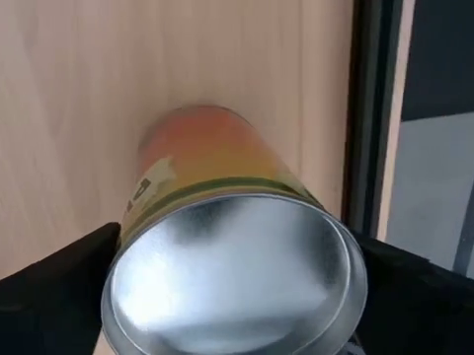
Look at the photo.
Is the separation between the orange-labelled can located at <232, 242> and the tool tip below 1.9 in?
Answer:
Yep.
